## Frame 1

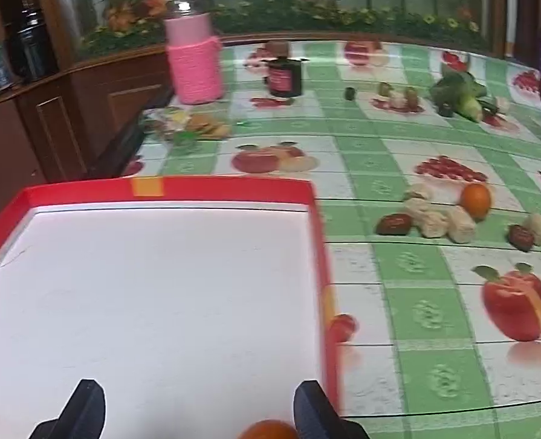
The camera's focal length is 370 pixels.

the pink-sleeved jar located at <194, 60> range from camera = 52.1 cm
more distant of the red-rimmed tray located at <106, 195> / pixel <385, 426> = the red-rimmed tray located at <106, 195>
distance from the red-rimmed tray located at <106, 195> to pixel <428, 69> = 65.5 cm
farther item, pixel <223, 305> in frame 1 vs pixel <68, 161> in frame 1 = pixel <68, 161> in frame 1
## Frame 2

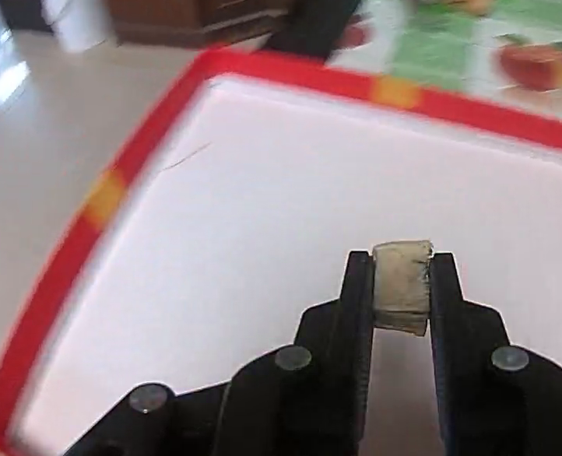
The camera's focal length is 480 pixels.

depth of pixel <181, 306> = 22.6 cm
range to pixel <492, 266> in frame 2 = 22.2 cm
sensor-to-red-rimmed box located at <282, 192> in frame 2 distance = 25.8 cm
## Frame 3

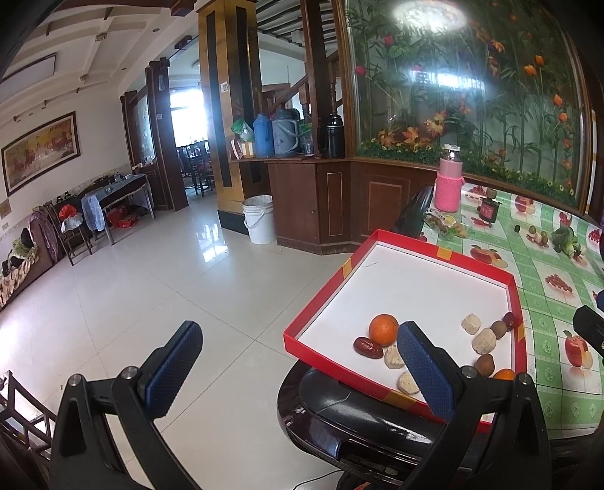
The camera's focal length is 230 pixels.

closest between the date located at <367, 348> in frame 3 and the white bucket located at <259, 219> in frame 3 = the date
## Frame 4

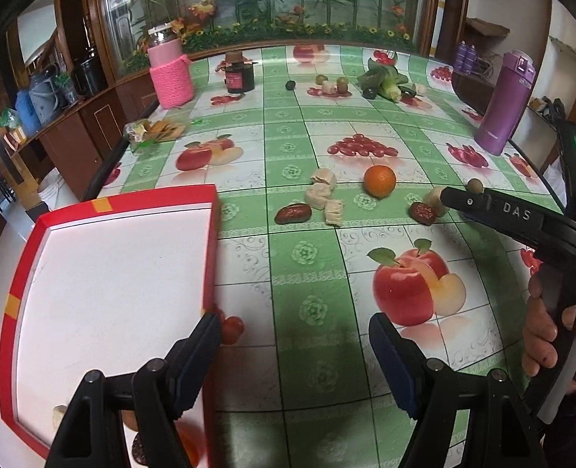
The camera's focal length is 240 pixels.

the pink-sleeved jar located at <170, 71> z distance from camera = 34.2 cm
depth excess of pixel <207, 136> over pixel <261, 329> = 15.7 cm
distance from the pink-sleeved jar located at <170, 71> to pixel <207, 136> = 20.2 cm
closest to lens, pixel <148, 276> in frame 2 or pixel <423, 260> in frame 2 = pixel <423, 260> in frame 2
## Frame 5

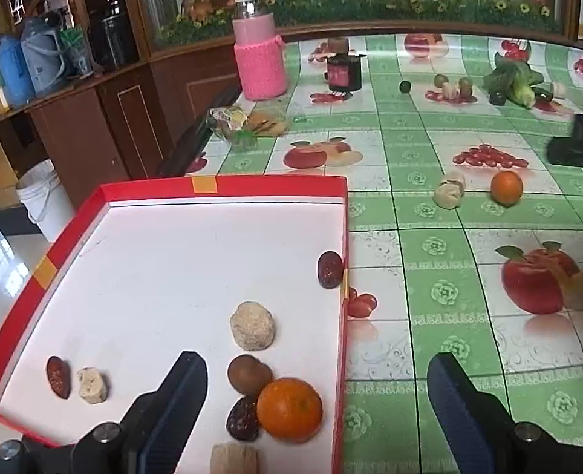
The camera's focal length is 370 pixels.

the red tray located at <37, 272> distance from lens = 27.1 cm
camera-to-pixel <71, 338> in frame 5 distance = 24.8 cm
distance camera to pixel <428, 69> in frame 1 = 66.2 cm
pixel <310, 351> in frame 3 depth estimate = 19.4 cm
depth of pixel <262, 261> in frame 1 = 25.8 cm
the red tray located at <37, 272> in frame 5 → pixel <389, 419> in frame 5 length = 29.9 cm
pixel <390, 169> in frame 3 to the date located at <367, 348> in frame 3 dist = 140.0 cm
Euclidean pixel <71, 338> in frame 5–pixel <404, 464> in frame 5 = 25.1 cm
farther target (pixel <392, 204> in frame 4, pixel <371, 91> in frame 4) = pixel <371, 91> in frame 4
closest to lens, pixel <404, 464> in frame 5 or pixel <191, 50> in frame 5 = pixel <404, 464> in frame 5
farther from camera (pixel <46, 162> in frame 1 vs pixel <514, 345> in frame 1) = pixel <46, 162> in frame 1
